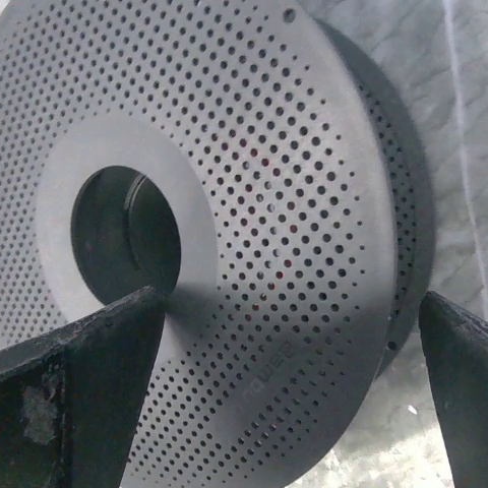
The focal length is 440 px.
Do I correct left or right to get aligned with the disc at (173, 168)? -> Left.
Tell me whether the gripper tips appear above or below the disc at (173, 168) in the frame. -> Below.
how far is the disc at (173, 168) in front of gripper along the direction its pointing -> 27 mm.
